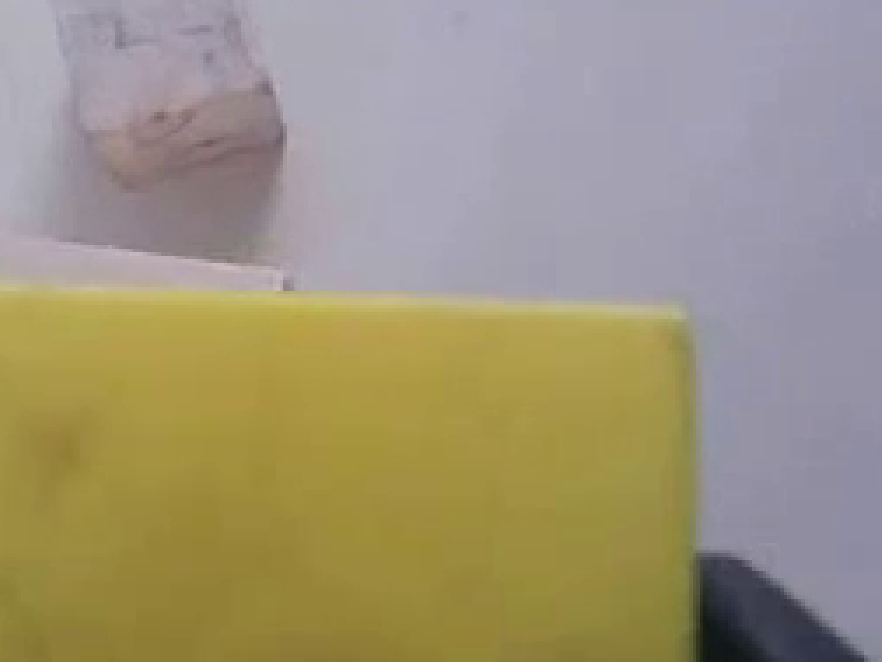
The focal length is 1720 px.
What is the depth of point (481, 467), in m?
0.11
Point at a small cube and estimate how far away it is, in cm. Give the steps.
Location: (155, 26)
Edges: (71, 85), (249, 31)
Span in pixels = √((249 − 71)² + (85 − 31)²) = 186 px
Physical span ≈ 3.8 cm
Distance from the camera = focal length × physical span / span in pixels = 1720 × 3.8 / 186 = 35.1 cm
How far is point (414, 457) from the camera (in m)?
0.11
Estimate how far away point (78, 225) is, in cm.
38.6
